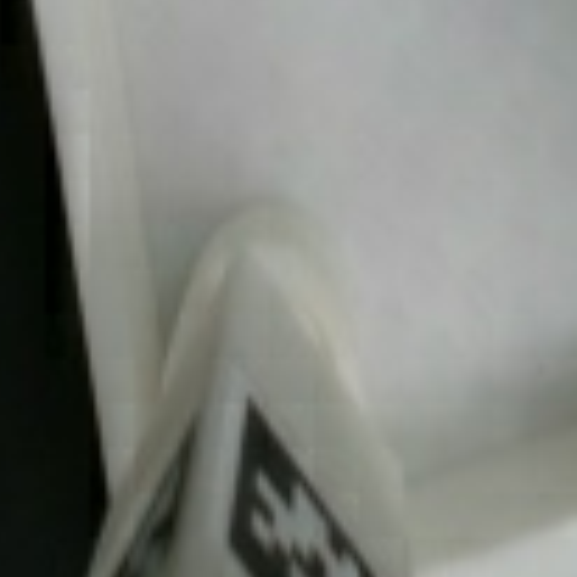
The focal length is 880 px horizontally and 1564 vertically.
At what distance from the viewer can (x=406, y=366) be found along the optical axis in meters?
0.17

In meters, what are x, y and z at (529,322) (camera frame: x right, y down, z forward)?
(0.045, 0.003, 0.166)

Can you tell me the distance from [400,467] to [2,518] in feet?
0.25

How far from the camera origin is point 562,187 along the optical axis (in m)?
0.16

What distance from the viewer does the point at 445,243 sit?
16.5 cm

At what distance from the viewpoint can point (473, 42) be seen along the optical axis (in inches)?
6.34

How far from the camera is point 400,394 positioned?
0.17m

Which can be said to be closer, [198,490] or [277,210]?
[198,490]

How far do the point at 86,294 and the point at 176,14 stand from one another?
3.7 cm

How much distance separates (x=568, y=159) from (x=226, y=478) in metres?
0.09

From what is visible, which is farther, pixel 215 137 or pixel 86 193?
pixel 215 137

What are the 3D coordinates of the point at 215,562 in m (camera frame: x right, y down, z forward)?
(-0.007, 0.015, 0.088)

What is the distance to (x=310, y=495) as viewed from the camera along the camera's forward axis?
105 mm

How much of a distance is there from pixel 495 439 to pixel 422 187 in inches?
1.19

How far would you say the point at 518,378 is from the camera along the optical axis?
0.547 ft

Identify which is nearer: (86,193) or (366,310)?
(86,193)

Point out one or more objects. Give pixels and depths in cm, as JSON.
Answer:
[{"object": "tagged leg", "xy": [271, 551], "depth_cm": 9.4}]

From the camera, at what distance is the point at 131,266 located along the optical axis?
15.4 cm
